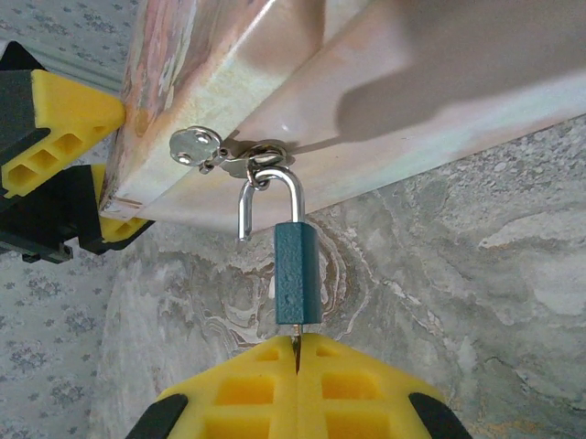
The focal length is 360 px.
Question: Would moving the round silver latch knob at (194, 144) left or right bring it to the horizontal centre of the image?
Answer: Right.

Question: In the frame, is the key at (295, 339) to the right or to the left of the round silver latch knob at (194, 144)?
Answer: Right.

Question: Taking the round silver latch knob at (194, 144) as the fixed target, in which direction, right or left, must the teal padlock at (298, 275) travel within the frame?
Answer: Left.

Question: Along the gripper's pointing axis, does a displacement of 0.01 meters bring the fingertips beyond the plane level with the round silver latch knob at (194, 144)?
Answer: Nope.

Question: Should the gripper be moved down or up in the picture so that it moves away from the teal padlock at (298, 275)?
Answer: Down.

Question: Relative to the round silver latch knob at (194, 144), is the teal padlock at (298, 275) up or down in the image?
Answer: Down.

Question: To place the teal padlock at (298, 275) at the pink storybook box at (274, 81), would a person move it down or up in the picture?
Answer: Up.

